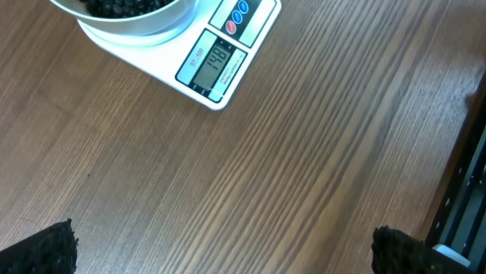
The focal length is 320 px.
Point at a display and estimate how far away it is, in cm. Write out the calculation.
Location: (218, 54)
Edge pixels: (200, 87), (224, 47)
Size in pixels = √((224 − 200)² + (87 − 47)²) = 47 px
Real size ≈ 5.1 cm
Depth = focal length × real size ÷ size in pixels = 320 × 5.1 ÷ 47 = 34.7 cm
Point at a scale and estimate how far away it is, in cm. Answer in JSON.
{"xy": [197, 56], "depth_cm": 34.6}
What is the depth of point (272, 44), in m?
0.377
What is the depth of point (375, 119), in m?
0.368
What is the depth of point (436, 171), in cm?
36.1
